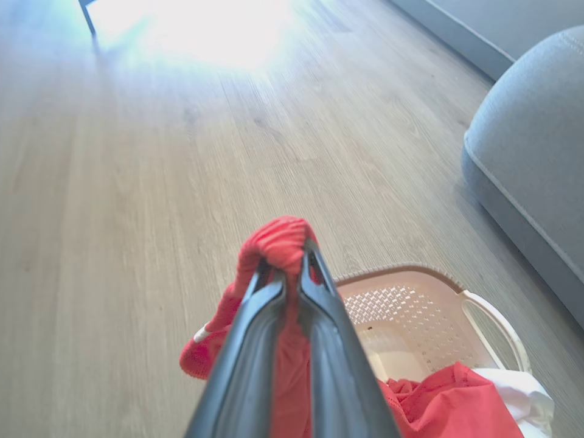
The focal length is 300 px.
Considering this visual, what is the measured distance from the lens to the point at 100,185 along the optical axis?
60.9 centimetres

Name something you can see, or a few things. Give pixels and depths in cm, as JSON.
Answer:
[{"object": "basket", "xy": [401, 304], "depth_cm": 41.9}]

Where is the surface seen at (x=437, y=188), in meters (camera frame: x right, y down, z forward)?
(0.322, -0.067, 0.646)

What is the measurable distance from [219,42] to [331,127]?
1.763 ft

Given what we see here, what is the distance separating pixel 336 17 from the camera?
1145 millimetres

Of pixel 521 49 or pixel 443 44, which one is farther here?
pixel 443 44

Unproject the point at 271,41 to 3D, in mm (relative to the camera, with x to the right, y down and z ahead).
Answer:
(-71, -607, 997)

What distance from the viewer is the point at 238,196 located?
60.8 centimetres

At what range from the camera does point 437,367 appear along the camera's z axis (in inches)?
15.79

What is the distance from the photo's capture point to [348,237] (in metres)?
0.564

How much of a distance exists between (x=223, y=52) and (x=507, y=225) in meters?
0.921

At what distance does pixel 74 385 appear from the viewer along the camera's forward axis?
41.0cm

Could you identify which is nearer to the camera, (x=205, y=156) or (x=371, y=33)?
(x=205, y=156)

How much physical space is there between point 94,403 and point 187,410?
4.89 inches

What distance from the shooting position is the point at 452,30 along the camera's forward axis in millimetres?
959

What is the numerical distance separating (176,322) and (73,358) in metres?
0.143

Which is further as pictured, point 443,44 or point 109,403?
point 443,44

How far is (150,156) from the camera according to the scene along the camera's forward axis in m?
0.662
